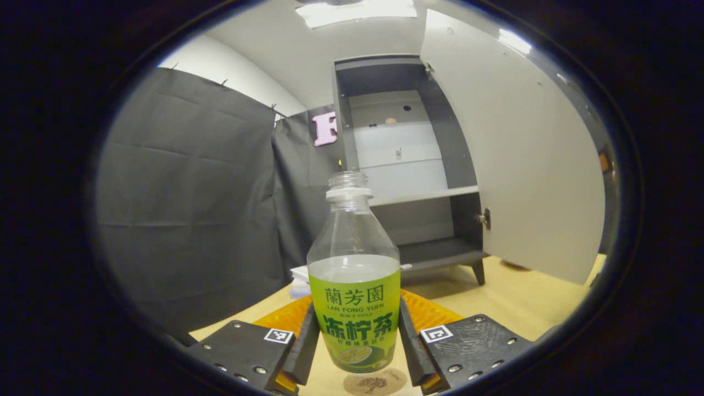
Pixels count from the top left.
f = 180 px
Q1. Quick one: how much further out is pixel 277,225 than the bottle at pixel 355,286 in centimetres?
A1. 100.0 cm

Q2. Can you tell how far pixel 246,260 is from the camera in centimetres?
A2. 80.9 cm

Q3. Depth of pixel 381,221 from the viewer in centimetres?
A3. 70.3 cm

